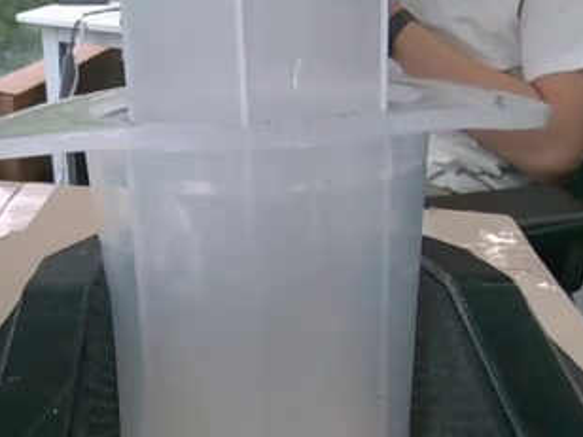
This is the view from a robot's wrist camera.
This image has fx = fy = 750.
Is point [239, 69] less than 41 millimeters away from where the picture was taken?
No.
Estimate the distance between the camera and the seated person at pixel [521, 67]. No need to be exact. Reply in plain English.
938 millimeters.
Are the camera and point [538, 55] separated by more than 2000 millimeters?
No.
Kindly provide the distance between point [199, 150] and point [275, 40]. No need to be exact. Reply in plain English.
Looks like 13 millimeters.
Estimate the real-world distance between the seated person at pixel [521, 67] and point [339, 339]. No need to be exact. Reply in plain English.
They're about 920 millimeters apart.
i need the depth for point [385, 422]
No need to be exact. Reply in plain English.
Looks like 84 millimeters.
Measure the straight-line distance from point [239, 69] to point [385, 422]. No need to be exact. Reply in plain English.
My estimate is 42 millimeters.
